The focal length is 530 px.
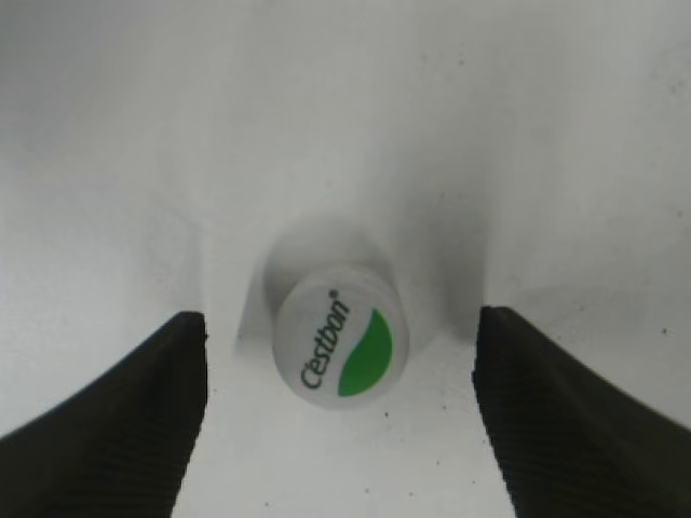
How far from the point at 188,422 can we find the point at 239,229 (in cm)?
4.2

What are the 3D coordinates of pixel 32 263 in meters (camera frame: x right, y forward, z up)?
(-0.074, 0.126, -0.006)

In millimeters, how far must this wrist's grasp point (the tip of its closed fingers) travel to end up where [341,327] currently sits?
14

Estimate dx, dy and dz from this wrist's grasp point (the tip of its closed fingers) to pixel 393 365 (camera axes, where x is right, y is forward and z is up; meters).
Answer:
(0.011, -0.010, -0.001)

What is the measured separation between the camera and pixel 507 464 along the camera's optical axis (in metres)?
0.104

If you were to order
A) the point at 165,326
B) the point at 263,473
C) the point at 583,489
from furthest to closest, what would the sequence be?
the point at 263,473, the point at 165,326, the point at 583,489

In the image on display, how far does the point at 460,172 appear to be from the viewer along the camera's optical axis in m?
0.115

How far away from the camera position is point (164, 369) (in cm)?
9.6

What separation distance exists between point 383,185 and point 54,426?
0.245 feet

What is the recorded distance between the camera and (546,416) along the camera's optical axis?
86mm

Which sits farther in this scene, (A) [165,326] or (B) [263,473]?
(B) [263,473]

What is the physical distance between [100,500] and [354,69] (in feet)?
0.292

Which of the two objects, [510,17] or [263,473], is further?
[263,473]

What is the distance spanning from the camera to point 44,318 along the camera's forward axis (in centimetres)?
12.8

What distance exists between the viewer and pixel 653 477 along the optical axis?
6.1cm

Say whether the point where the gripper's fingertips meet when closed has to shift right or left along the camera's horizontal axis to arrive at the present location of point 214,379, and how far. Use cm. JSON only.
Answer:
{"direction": "left", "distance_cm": 3.1}

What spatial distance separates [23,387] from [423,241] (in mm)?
105

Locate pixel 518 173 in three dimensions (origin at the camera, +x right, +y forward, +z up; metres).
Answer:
(0.037, 0.114, 0.014)

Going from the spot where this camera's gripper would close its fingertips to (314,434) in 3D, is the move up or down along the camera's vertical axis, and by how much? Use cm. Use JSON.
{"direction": "down", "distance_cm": 2.2}

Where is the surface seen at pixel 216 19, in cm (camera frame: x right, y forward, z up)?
(-2.8, 11.3, 4.6)

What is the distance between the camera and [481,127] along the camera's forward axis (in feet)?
0.370

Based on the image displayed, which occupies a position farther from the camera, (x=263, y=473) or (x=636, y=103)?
(x=263, y=473)

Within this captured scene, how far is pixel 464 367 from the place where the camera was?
0.123 m

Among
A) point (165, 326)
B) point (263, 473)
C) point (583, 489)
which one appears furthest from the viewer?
point (263, 473)

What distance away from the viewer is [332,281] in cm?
11.2

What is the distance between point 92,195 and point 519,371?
99 mm

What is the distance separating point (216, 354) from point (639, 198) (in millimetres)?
101
